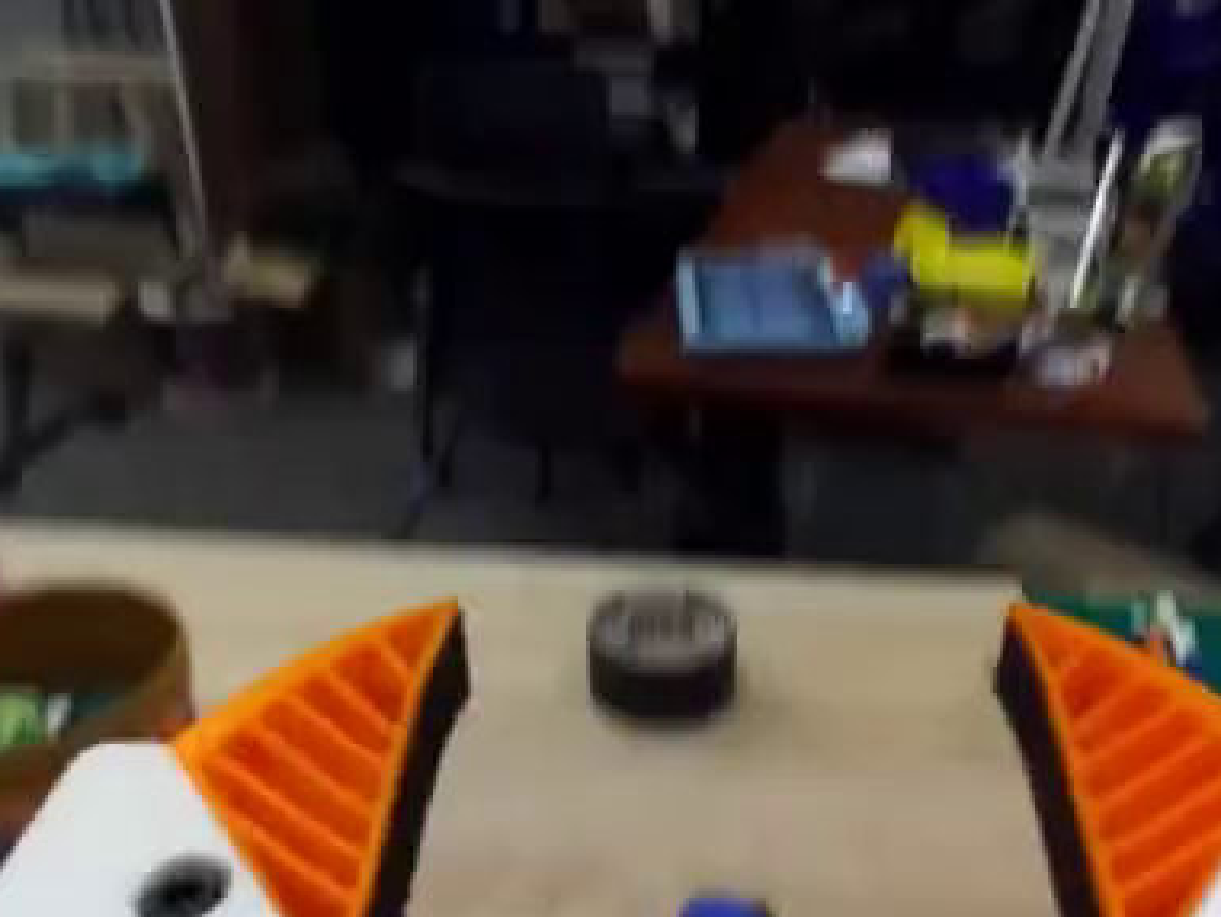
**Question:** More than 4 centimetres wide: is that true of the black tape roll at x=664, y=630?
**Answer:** yes

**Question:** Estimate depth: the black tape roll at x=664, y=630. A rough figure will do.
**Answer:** Depth: 67 centimetres.

